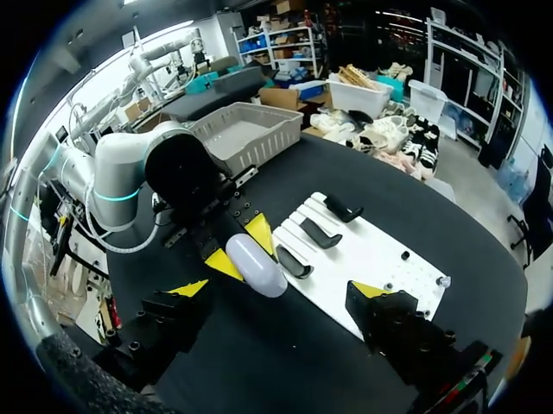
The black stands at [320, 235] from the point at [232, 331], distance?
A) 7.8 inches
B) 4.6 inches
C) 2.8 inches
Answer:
A) 7.8 inches
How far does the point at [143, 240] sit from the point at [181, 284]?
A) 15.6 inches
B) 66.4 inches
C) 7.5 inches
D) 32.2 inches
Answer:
C) 7.5 inches
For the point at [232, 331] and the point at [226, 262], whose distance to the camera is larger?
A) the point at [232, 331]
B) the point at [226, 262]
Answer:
A) the point at [232, 331]
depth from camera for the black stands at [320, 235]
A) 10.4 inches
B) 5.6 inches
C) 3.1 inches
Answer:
A) 10.4 inches
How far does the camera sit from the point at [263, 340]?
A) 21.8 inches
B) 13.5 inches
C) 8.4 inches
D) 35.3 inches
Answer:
C) 8.4 inches
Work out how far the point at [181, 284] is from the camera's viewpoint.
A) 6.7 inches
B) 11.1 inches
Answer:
B) 11.1 inches
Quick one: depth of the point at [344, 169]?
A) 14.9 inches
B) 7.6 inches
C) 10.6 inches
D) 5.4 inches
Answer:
A) 14.9 inches
